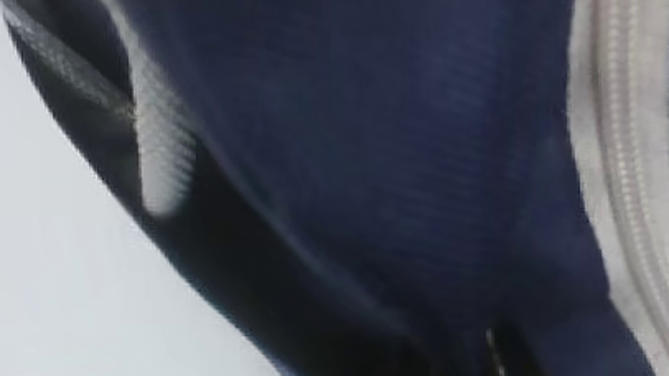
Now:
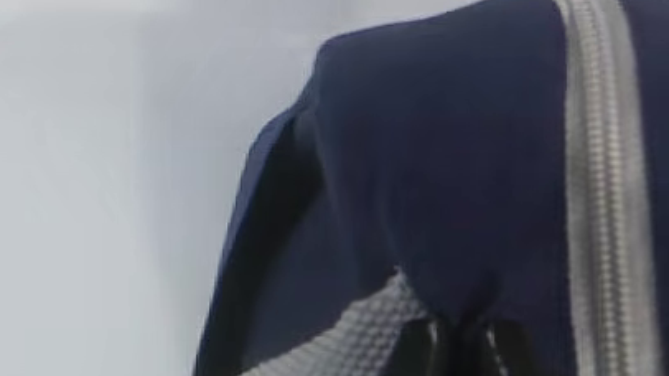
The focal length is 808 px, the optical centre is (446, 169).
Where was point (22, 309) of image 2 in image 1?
out of view
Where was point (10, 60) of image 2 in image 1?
out of view
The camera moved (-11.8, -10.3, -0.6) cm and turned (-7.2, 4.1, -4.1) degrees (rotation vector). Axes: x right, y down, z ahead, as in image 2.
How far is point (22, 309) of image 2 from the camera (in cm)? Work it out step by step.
Same point in image 1: out of view, so can't triangulate
Depth by eye ≈ 30.9 cm
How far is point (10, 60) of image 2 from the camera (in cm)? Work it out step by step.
Same point in image 1: out of view, so can't triangulate
Depth by eye ≈ 32.1 cm
